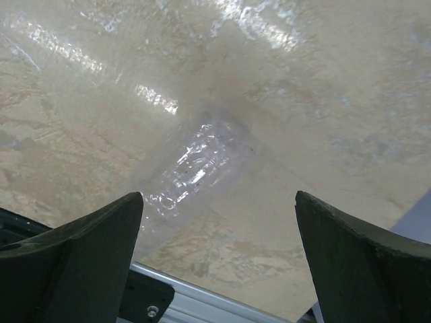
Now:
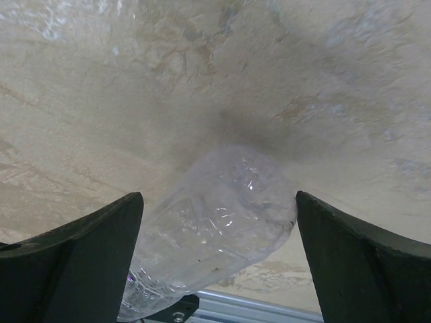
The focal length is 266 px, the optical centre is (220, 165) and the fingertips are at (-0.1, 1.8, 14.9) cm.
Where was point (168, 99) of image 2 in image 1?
[174, 76]
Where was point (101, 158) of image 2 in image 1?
[118, 122]
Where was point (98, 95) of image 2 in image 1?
[129, 70]
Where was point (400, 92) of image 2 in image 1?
[320, 82]
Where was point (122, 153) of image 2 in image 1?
[135, 118]
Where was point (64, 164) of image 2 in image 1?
[88, 126]
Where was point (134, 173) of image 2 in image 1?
[140, 137]
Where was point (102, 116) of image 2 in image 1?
[127, 86]
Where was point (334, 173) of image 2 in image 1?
[285, 144]
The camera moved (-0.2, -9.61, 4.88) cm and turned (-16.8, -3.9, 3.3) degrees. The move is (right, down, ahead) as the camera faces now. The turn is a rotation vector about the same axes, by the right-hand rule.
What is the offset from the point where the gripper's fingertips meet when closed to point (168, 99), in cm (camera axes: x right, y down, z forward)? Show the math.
Match in image 1: (174, 76)
Lens distortion: small
With the camera's turn undone = (174, 76) rotated by (16.8, 3.9, -3.3) degrees = (179, -19)
Shift in y = -19 - 99 = -118 px
Pixels from centre = -19 - 165 = -184 px
Depth = (focal length · move down - pixels from centre · move ahead) / shift = (266 · (-9.61) - (-184) · 4.88) / (-118) = (-2556.26 - (-897.92)) / (-118) = -1658.34 / (-118) = 14.1 cm
Right of the camera = (x - centre x) · depth / focal length = (168 - 220) · 14.1 / 266 = -2.8 cm
Down from the camera = (y - centre y) · depth / focal length = (99 - 165) · 14.1 / 266 = -3.5 cm
Offset = (right, down, depth) - fingertips = (-2.8, -3.5, 14.1) - (-0.1, 1.8, 14.9) = (-2.7, -5.3, -0.8) cm
Between the fingers? no
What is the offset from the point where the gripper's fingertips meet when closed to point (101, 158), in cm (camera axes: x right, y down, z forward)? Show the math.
Match in image 1: (118, 122)
Lens distortion: small
With the camera's turn undone = (118, 122) rotated by (16.8, 3.9, -3.3) degrees = (125, 44)
Shift in y = 44 - 158 = -114 px
Pixels from centre = 44 - 165 = -121 px
Depth = (focal length · move down - pixels from centre · move ahead) / shift = (266 · (-9.61) - (-121) · 4.88) / (-114) = (-2556.26 - (-590.48)) / (-114) = -1965.78 / (-114) = 17.2 cm
Right of the camera = (x - centre x) · depth / focal length = (101 - 220) · 17.2 / 266 = -7.7 cm
Down from the camera = (y - centre y) · depth / focal length = (158 - 165) · 17.2 / 266 = -0.5 cm
Offset = (right, down, depth) - fingertips = (-7.7, -0.5, 17.2) - (-0.1, 1.8, 14.9) = (-7.6, -2.3, 2.3) cm
Between the fingers? no
